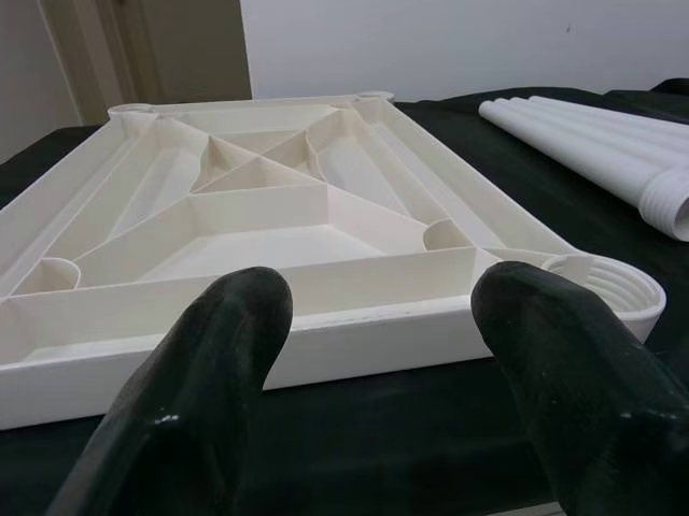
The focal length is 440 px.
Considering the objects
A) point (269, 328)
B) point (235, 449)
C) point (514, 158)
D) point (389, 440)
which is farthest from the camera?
point (514, 158)

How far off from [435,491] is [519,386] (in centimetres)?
9.8

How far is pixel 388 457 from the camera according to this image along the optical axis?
16.5 cm

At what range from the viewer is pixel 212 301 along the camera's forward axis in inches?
3.02

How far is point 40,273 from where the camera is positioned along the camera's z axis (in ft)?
0.65

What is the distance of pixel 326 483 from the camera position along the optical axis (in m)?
0.16

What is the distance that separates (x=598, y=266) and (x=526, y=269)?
0.397ft

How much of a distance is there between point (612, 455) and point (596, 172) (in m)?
0.37

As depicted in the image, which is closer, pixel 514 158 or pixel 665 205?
pixel 665 205

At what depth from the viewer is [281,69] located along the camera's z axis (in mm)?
693

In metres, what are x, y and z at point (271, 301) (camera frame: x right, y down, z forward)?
(-0.016, 0.009, 0.090)

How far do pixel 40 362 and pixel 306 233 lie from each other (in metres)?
0.16

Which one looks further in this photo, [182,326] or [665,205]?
[665,205]

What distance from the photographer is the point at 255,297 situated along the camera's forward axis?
84mm

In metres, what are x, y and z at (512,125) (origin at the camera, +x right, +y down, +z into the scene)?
(0.191, -0.155, 0.516)

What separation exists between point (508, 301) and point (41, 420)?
0.17 metres

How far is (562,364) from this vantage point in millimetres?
68

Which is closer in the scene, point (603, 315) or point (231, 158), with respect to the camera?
point (603, 315)

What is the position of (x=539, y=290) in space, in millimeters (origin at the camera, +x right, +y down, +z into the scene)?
(34, 6, 79)

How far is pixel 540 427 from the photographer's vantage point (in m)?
0.07

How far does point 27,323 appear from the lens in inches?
6.89

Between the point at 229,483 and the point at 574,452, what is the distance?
52 millimetres

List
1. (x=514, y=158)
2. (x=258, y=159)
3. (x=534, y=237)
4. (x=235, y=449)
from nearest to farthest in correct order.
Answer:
(x=235, y=449), (x=534, y=237), (x=258, y=159), (x=514, y=158)
